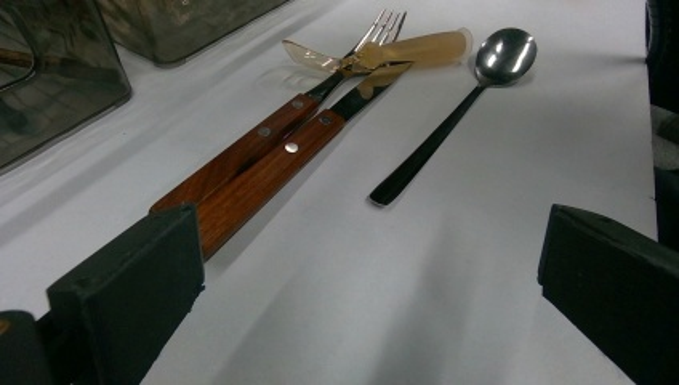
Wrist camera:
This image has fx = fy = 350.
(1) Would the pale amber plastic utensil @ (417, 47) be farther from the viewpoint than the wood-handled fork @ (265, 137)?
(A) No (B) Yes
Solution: (B)
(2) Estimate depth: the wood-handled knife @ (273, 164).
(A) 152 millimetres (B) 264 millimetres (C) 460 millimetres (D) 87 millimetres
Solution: (A)
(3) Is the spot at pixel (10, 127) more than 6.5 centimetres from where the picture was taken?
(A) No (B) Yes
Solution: (B)
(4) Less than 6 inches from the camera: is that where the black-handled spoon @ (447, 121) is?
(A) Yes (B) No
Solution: (B)
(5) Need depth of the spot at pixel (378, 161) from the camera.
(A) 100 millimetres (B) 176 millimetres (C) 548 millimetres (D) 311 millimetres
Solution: (B)
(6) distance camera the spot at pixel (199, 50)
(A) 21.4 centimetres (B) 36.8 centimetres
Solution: (A)
